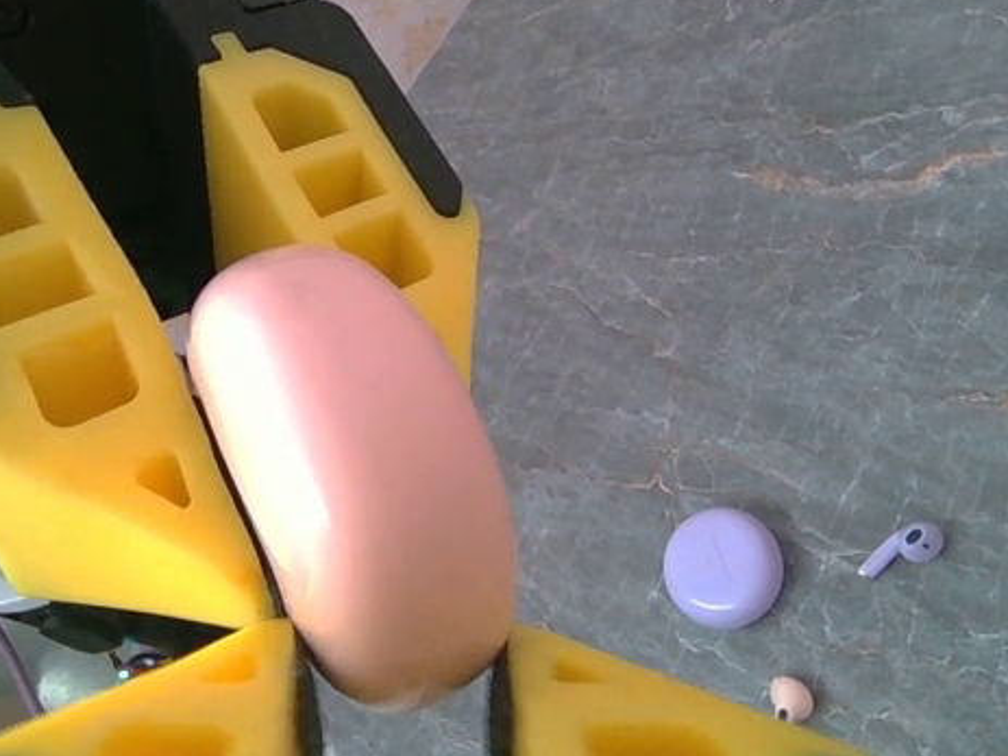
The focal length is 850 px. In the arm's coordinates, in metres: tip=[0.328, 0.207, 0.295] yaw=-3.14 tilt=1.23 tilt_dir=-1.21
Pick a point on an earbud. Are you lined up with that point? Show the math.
Earbud: pixel (919, 541)
Spot straight below the gripper: (412, 668)
Offset right in the picture ≈ -0.001 m
Offset up in the picture ≈ 0.094 m
Picture right, in the arm's axes = (cos(yaw), sin(yaw)) = (cos(-3.14), sin(-3.14)) = (-1.000, -0.002)
Picture up, in the arm's axes = (-sin(yaw), cos(yaw)) = (0.002, -1.000)
Move = offset right · picture right + offset up · picture up = -0.001 · (-1.000, -0.002) + 0.094 · (0.002, -1.000) = (0.001, -0.094) m
Goal = tip + move = (0.328, 0.207) + (0.001, -0.094) = (0.329, 0.113) m
Length of the move = √(0.001² + (-0.094)²) = 0.094 m
Lined up (within 0.02 m)? 0.094 ≥ 0.02, so no
